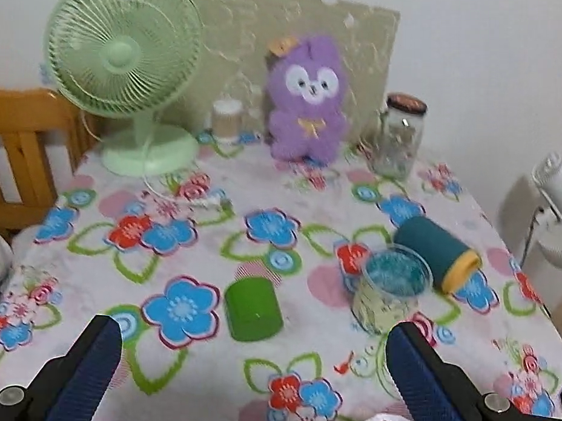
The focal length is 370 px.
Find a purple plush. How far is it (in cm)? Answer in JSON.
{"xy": [308, 106], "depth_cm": 59.9}
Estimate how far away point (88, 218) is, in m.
0.495
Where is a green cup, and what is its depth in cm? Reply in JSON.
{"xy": [252, 309], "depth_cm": 33.7}
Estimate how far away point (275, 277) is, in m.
0.434
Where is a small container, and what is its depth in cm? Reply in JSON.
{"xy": [228, 118], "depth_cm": 66.4}
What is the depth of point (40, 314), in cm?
35.7
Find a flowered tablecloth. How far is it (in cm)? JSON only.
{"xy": [199, 403], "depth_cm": 30.4}
